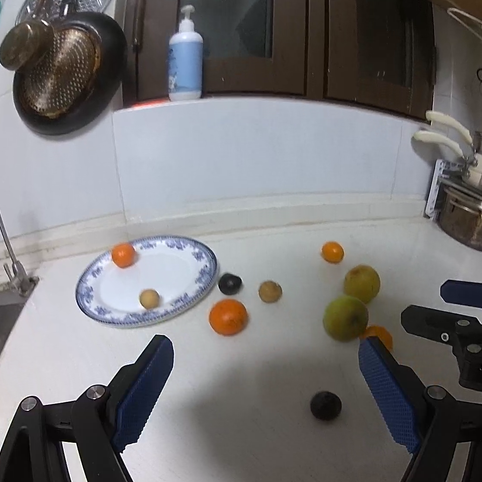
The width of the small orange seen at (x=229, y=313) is 4 cm.
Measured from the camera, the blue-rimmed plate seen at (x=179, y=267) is 39 cm away.
